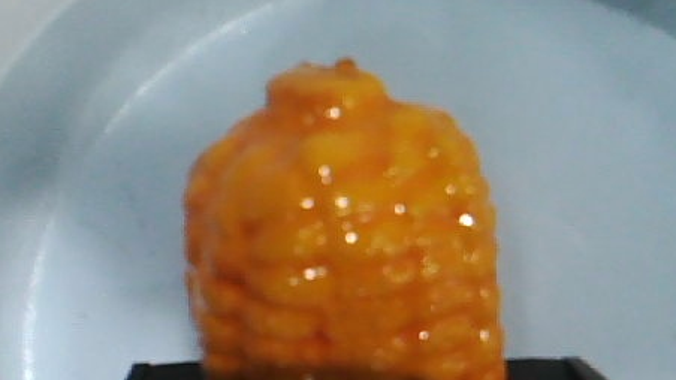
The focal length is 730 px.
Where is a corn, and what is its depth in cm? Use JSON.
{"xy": [341, 247], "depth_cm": 8.7}
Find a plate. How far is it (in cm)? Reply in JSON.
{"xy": [624, 56], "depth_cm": 12.7}
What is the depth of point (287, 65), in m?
0.132
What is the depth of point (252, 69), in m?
0.133
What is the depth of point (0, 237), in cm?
13.6
